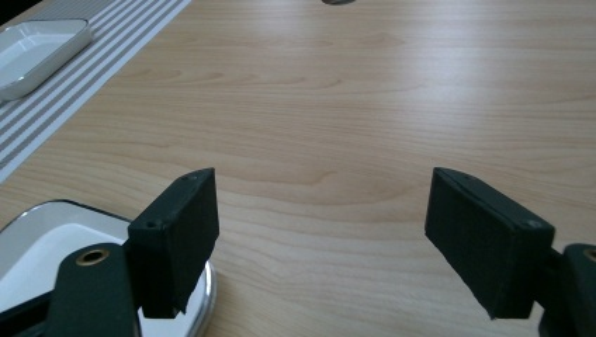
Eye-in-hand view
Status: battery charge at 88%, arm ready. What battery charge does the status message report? 88%
How far apart, point to point, are point 52,164 and the silver tray at 42,232? I need it in m. Reply in plain English. It's about 0.085 m.
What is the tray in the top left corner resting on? It is resting on a striped cloth or mat.
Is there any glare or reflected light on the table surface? Yes, there is a soft patch of reflected light on the table toward the upper right.
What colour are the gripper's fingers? The gripper's fingers are black.
